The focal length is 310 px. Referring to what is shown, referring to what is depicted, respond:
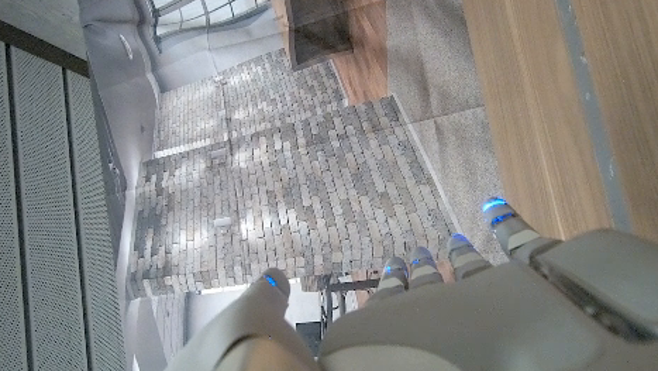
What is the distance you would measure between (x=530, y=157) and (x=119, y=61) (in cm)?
85.2

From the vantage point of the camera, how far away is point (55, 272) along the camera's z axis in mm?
1262

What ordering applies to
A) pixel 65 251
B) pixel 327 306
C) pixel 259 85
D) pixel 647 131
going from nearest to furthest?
pixel 647 131 < pixel 327 306 < pixel 259 85 < pixel 65 251

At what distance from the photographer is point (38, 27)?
1.345 m

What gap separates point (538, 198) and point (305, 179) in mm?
383

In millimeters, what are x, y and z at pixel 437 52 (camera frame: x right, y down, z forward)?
(185, -204, 534)

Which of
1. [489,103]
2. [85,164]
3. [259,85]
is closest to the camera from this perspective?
[489,103]

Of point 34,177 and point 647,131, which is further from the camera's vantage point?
point 34,177

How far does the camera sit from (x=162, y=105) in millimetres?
715

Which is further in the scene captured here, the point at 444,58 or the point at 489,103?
the point at 444,58

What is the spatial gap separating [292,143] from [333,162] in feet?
0.297

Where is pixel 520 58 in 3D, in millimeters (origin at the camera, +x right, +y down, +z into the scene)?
(197, -119, 321)

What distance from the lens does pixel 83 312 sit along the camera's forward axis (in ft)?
4.316

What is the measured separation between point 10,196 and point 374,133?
1.402 metres

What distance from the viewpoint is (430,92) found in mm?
533

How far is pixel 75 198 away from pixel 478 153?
1.614 meters

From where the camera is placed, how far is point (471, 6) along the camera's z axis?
472 mm

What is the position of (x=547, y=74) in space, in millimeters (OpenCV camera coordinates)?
(190, -88, 270)

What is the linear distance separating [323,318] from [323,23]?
0.507 m

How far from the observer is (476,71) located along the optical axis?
0.496m

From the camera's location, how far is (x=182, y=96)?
2.298 feet

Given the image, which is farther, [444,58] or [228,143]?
[228,143]

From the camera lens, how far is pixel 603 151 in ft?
0.682
